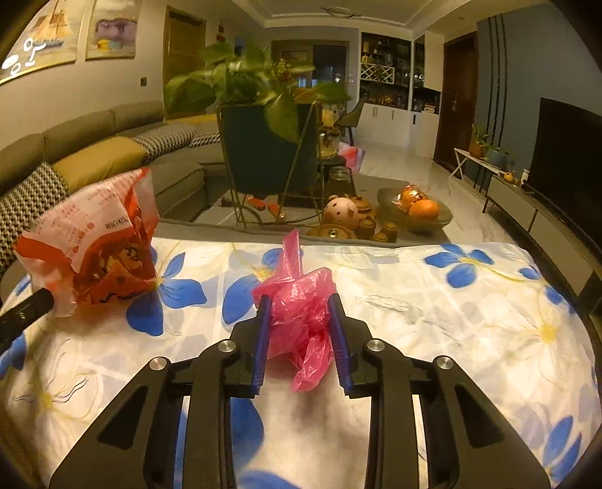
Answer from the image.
the crumpled pink plastic bag at pixel (301,312) depth estimate	0.115 m
estimated depth of the surface at (312,145)	0.354 m
shallower of the surface at (126,370) and the surface at (154,100)	the surface at (126,370)
the surface at (323,378) observed depth	0.125 m
the surface at (124,337) depth value	0.126 m
the surface at (380,226) camera depth	0.540 m
depth reading for the surface at (411,151)	3.725 m
